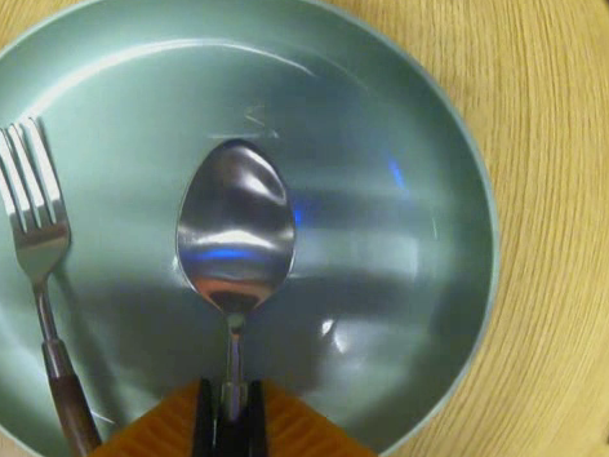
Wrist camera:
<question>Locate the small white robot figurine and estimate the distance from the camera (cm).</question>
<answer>small white robot figurine not found</answer>
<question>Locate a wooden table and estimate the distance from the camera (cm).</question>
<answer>(559,163), 17 centimetres</answer>
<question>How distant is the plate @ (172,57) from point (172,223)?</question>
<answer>about 7 centimetres</answer>
